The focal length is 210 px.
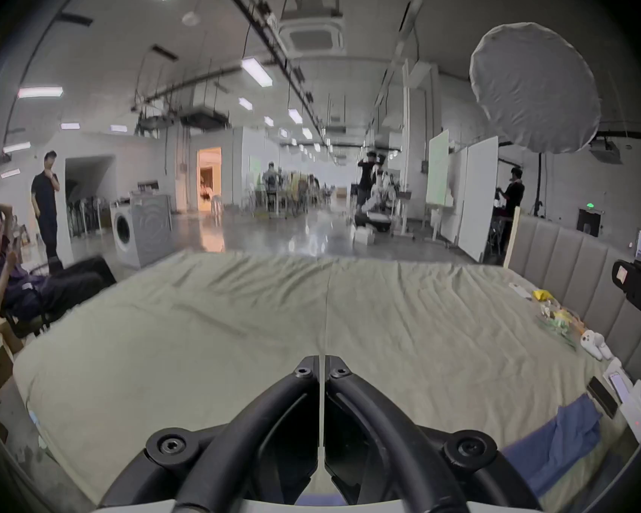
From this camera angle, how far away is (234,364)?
1.252 feet

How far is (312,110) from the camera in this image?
6617 mm

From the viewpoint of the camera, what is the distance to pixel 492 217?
2210 millimetres

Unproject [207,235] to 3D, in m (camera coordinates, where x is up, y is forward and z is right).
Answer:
(0.404, 3.717, -2.149)

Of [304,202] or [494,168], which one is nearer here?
[494,168]

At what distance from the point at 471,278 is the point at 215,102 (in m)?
8.02

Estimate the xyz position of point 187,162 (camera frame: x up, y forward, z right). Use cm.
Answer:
(335.0, 621.7, -468.1)

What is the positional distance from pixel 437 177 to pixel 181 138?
303.14 inches

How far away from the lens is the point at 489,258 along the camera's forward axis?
2972mm

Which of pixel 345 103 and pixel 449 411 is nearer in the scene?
pixel 449 411

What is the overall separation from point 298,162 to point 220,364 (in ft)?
24.74

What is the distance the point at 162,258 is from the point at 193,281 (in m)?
2.06

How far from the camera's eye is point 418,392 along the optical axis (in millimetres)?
325

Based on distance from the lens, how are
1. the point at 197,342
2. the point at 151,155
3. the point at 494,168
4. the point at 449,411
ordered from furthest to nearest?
the point at 151,155 → the point at 494,168 → the point at 197,342 → the point at 449,411

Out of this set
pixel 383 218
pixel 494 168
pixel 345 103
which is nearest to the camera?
pixel 494 168

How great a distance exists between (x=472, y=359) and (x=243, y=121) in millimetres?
8342

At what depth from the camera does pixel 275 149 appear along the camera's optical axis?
710.2 centimetres

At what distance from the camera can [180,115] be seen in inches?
185.77

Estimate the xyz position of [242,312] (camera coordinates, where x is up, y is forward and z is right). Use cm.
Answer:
(-15.7, 56.4, -22.0)

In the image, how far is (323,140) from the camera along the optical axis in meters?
6.92

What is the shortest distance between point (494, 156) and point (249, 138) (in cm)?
700.3

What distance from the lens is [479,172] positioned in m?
2.40
